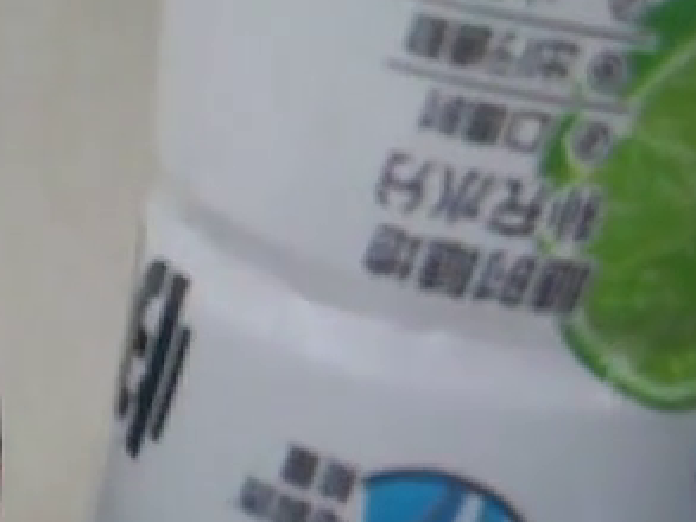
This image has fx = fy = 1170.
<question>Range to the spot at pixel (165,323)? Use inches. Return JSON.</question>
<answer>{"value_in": 4}</answer>
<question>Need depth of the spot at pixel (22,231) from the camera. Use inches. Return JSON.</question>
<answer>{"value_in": 6}</answer>
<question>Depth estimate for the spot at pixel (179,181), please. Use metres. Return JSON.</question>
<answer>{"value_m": 0.09}</answer>
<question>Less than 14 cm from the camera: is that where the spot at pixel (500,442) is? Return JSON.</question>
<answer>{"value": true}</answer>
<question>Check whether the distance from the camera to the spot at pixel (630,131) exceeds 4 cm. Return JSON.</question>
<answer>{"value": true}</answer>
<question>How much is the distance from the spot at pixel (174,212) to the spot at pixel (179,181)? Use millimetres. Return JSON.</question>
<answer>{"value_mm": 3}</answer>
